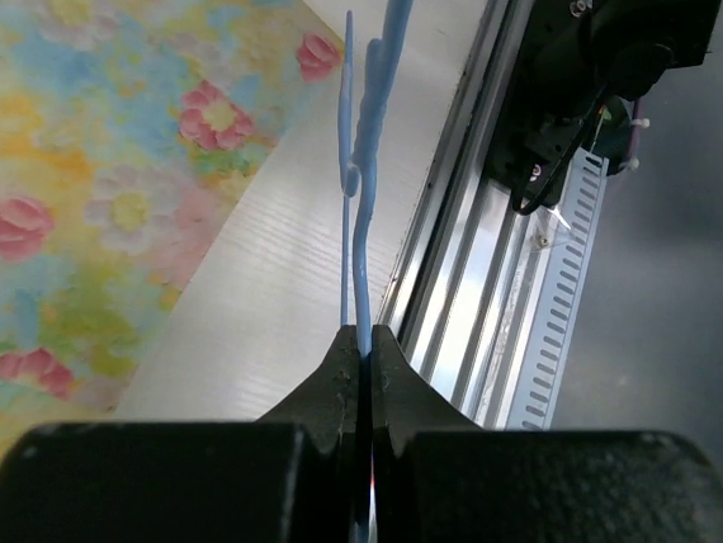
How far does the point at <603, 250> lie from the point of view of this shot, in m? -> about 0.413m
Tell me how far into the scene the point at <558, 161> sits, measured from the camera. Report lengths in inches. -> about 14.3in
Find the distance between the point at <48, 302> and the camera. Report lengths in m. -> about 0.260m
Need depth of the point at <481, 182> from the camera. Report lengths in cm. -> about 37.8cm
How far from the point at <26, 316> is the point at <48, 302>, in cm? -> about 1.2cm
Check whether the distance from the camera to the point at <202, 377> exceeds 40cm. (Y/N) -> N
